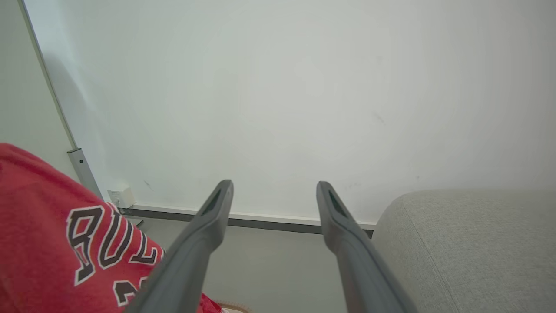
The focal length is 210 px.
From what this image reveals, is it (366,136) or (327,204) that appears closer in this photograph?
(327,204)

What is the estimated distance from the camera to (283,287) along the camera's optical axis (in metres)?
0.62

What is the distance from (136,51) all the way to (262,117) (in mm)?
459

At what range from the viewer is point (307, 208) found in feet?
2.53

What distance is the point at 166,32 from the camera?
62.4cm

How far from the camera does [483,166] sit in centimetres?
57.5

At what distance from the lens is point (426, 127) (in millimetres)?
571

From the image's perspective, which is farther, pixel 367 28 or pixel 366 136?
pixel 366 136

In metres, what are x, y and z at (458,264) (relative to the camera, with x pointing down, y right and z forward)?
(0.117, 0.236, 0.262)

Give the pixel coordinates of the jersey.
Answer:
[52, 234]

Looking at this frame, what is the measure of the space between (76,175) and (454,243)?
1090mm

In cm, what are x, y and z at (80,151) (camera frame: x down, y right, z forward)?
(-7.9, -71.3, 75.3)

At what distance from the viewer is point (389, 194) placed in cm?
67.6

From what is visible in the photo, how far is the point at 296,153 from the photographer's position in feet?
2.27

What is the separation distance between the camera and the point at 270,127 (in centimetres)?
67.6

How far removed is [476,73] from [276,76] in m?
0.51

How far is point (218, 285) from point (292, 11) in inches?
31.36

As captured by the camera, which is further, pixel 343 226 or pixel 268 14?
pixel 268 14
